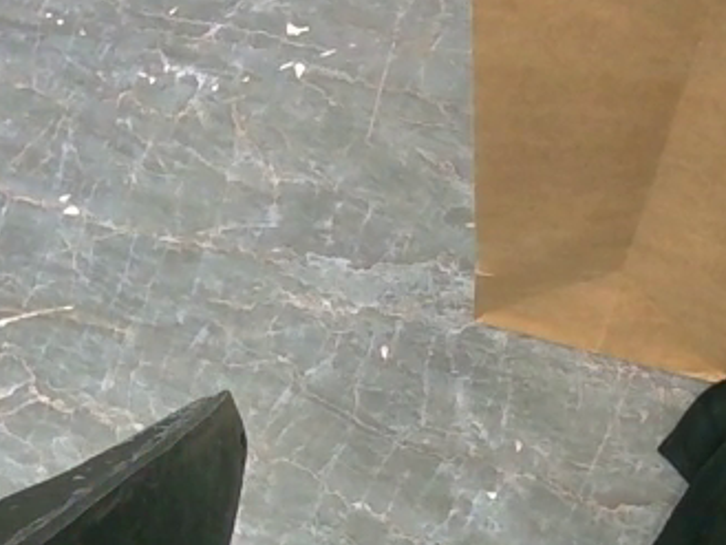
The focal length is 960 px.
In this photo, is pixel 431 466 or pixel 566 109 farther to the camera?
pixel 431 466

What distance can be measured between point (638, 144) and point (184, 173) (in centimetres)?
25.6

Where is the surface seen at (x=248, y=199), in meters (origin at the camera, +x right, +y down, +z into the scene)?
(-0.052, -0.034, 0.468)

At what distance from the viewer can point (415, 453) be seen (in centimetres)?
40.9

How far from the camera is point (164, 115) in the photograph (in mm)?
490

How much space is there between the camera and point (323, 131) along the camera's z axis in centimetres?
48.2

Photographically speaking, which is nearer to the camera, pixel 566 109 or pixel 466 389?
pixel 566 109

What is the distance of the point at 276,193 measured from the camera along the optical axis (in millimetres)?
468

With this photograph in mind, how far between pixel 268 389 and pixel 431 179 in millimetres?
128

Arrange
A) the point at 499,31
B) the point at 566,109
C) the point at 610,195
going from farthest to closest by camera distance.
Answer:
1. the point at 610,195
2. the point at 566,109
3. the point at 499,31

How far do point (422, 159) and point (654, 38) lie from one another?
23.9 centimetres

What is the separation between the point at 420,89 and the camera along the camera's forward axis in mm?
489

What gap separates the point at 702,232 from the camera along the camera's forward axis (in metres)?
0.310

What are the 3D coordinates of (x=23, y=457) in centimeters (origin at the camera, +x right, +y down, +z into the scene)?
(-13.9, 7.8, 42.3)

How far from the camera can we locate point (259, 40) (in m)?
0.507

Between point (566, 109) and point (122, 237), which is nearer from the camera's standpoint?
point (566, 109)

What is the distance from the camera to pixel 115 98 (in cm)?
49.7

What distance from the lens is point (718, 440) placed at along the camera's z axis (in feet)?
1.280

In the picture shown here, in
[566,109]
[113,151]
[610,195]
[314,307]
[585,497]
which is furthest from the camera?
[113,151]

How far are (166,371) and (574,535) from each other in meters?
0.190

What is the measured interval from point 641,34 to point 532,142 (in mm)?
62

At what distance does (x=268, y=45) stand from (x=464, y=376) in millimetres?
204

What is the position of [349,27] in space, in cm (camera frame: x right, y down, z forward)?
(-0.5, -12.7, 50.8)
